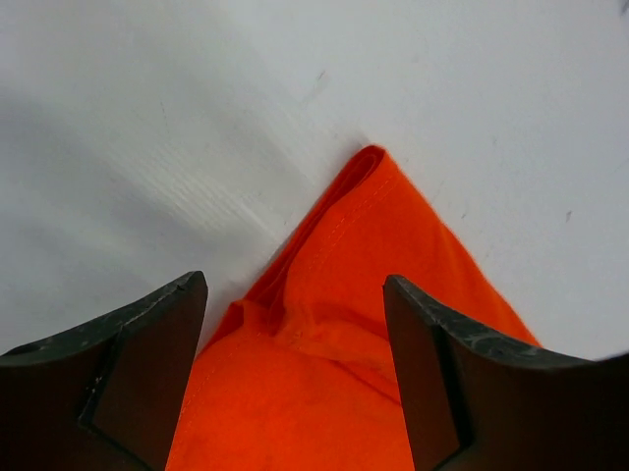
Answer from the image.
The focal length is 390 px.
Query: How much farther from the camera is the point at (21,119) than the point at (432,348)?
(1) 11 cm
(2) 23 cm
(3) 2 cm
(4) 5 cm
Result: 4
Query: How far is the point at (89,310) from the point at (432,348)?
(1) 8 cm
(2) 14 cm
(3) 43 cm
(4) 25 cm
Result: 2
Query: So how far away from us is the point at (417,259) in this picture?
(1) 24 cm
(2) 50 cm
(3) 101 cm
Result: 1
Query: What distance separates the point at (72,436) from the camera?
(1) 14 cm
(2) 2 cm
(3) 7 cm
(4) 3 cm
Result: 3
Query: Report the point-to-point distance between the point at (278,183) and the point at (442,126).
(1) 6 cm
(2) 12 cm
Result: 2
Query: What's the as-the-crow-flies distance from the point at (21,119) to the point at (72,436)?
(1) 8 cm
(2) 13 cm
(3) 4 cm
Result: 2
